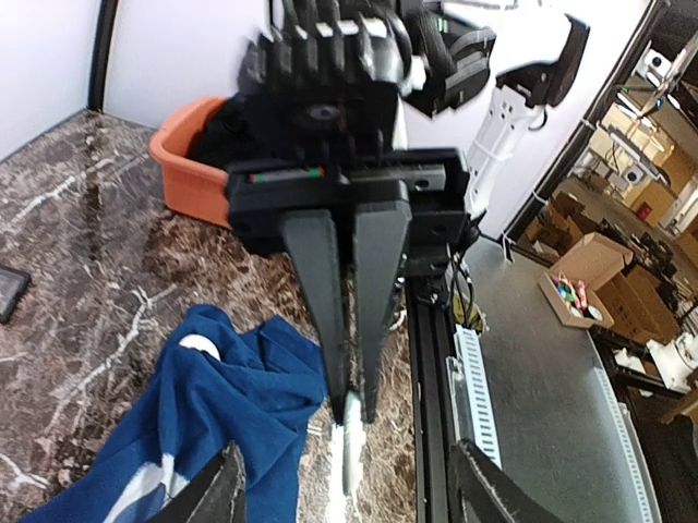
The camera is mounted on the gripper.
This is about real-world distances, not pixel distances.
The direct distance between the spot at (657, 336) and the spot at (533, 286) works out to 1553 millimetres.
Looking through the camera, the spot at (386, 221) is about 132 millimetres away.
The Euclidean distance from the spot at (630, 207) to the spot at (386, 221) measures 5539 millimetres.
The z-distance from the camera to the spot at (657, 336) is 1520 millimetres.
